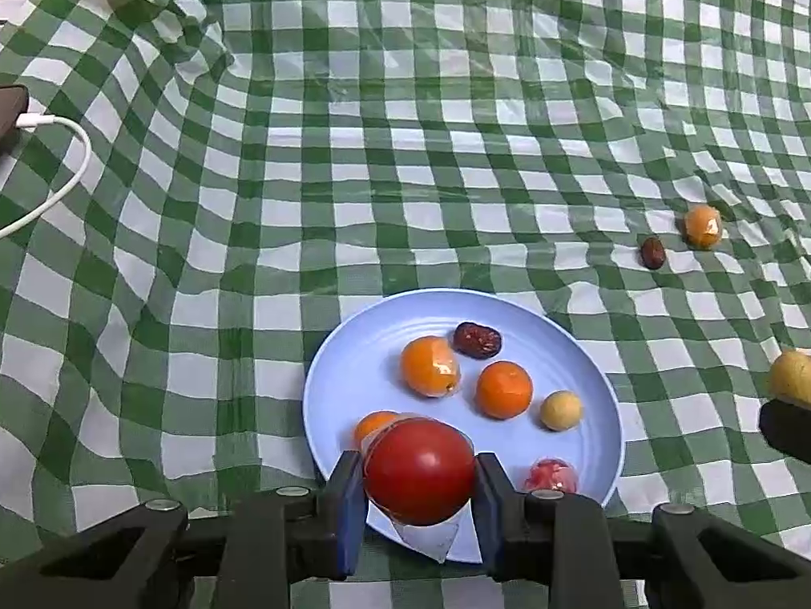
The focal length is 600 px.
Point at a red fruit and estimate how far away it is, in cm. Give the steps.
Position in the image: (420, 464)
Opposite edges: (409, 524), (430, 419)
Size in the image = √((430 − 409)² + (524 − 419)²) = 107 px
True size ≈ 2.6 cm
Depth = focal length × true size ÷ size in the image = 600 × 2.6 ÷ 107 = 14.6 cm
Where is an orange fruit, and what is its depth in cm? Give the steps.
Position in the image: (504, 388)
Opposite edges: (504, 361), (504, 419)
Size in the image = 419 − 361 = 58 px
True size ≈ 3.7 cm
Depth = focal length × true size ÷ size in the image = 600 × 3.7 ÷ 58 = 38.3 cm
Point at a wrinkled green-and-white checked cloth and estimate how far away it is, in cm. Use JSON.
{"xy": [370, 44], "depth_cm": 60.5}
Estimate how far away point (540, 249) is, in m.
0.504
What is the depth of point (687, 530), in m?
0.086
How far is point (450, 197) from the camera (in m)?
0.537
